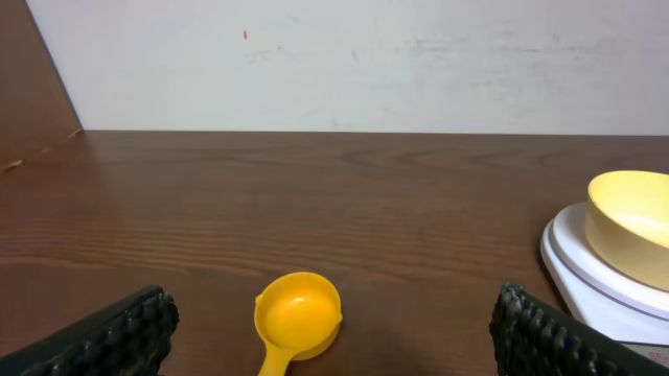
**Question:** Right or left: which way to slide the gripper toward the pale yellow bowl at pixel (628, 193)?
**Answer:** Right

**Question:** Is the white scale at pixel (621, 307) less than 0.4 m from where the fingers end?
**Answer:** Yes

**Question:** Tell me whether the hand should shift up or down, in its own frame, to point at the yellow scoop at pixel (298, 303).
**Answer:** Down

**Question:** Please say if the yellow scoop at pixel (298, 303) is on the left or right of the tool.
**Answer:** Left

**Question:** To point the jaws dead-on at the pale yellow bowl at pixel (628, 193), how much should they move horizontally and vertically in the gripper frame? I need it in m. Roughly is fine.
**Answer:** Right by 0.27 m / down by 0.07 m

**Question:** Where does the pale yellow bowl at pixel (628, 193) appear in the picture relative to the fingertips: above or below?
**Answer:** Above

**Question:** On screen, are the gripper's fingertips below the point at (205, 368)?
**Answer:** No

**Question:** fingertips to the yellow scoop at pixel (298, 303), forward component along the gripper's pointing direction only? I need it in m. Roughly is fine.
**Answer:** 0.14 m

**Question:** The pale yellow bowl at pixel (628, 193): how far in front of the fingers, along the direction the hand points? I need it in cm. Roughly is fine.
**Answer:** 20 cm

